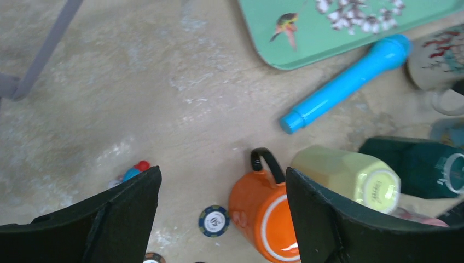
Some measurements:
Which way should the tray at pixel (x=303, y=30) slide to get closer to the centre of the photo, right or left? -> left
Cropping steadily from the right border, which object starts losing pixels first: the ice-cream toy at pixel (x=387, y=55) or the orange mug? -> the ice-cream toy
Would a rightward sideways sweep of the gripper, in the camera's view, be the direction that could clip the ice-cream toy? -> yes
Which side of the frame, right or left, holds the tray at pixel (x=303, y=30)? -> right
